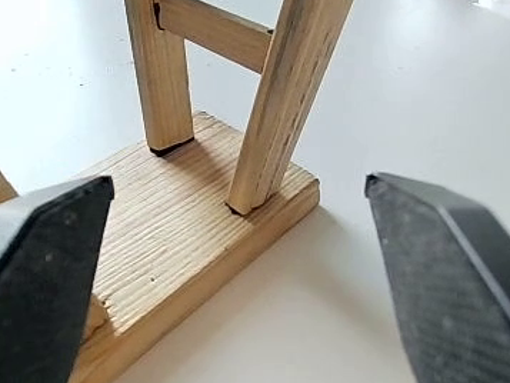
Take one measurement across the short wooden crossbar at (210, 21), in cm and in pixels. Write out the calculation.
Actual size ≈ 2.2 cm
Edges: (200, 45), (216, 7)
Apparent size = √((216 − 200)² + (45 − 7)²) = 41 px
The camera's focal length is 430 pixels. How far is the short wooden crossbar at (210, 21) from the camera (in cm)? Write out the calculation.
Depth = focal length × actual size / apparent size = 430 × 2.2 / 41 = 23.1 cm
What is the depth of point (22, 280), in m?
0.066
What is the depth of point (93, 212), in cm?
9.4
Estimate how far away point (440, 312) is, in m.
0.071
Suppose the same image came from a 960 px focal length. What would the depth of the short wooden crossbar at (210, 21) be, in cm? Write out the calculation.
Depth = focal length × actual size / apparent size = 960 × 2.2 / 41 = 51.5 cm
